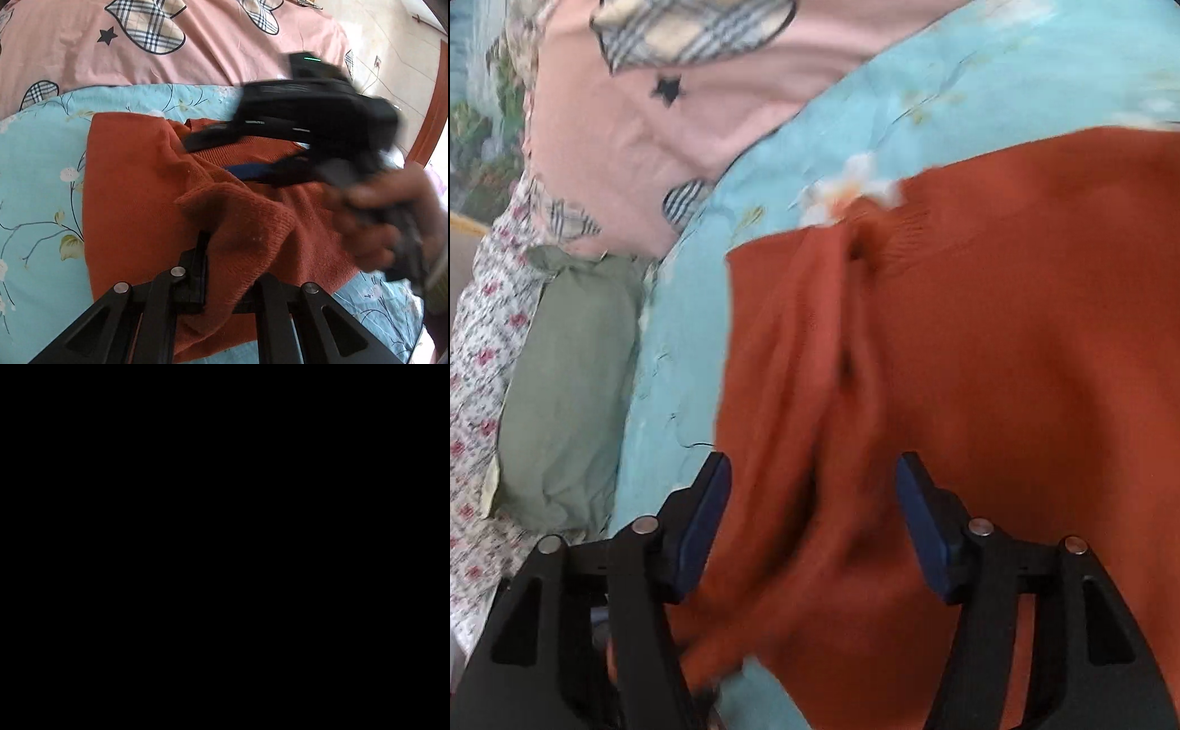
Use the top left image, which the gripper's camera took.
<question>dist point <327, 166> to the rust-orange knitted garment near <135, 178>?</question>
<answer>About 0.173 metres</answer>
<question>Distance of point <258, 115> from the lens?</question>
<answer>About 0.110 metres</answer>
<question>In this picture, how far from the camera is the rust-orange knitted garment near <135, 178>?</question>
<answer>About 0.175 metres</answer>
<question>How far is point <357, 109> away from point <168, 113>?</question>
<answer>About 0.331 metres</answer>
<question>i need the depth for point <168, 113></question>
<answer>About 0.340 metres</answer>
